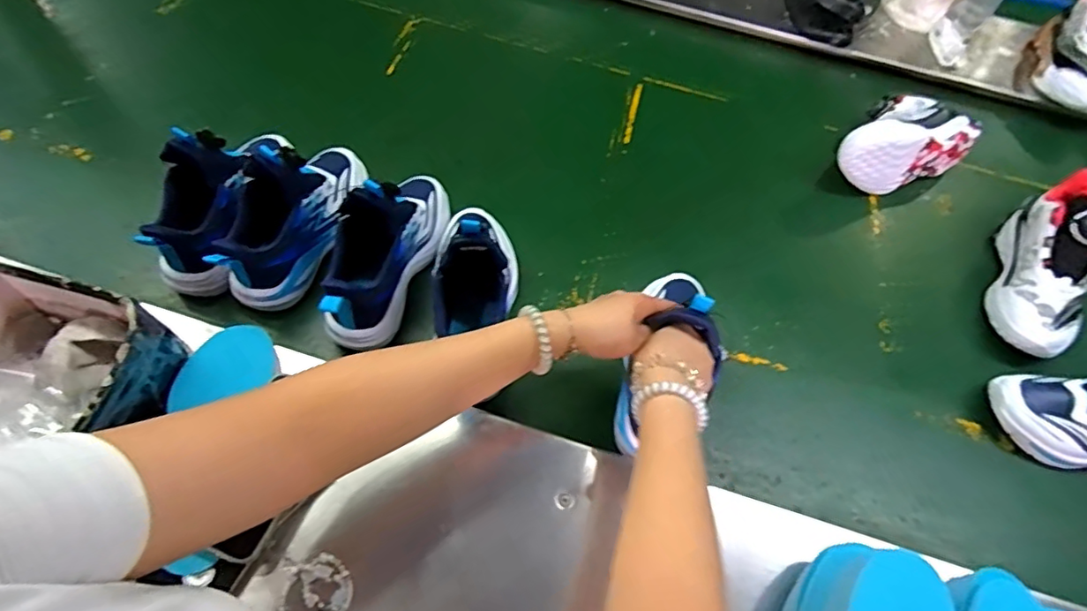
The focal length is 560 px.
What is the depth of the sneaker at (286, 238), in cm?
61.9
